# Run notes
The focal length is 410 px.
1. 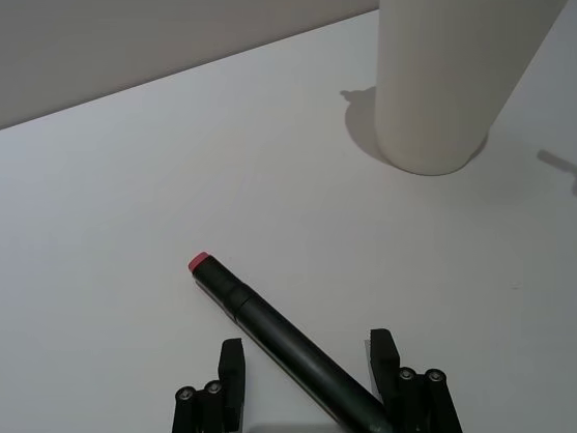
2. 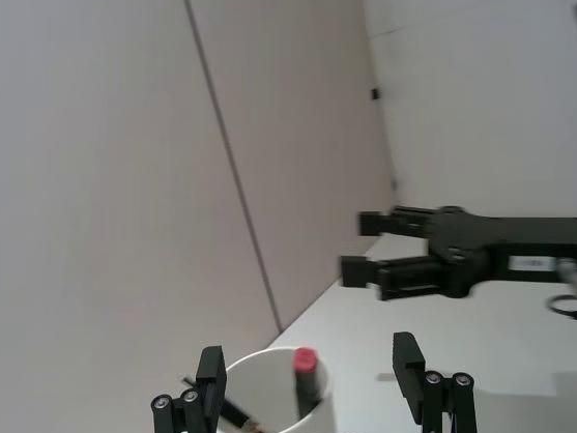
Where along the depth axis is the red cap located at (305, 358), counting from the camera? I'd say 22.7 cm.
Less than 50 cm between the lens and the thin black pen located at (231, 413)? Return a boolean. True
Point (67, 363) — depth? It's 32.6 cm away.
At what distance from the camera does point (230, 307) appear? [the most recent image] About 46.3 cm.
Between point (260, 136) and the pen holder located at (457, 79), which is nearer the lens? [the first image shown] The pen holder located at (457, 79) is nearer.
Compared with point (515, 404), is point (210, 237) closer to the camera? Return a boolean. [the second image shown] False
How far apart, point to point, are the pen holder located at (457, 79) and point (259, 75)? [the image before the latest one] 17.0 cm or so.
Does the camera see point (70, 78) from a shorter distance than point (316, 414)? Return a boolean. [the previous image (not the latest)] False
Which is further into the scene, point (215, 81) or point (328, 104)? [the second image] Point (328, 104) sits farther back.
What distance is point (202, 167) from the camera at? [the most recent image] I'd say 43.0 cm.
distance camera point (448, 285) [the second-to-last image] Roughly 20.8 cm from the viewpoint.
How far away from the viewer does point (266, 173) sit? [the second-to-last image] 25.2 cm from the camera.
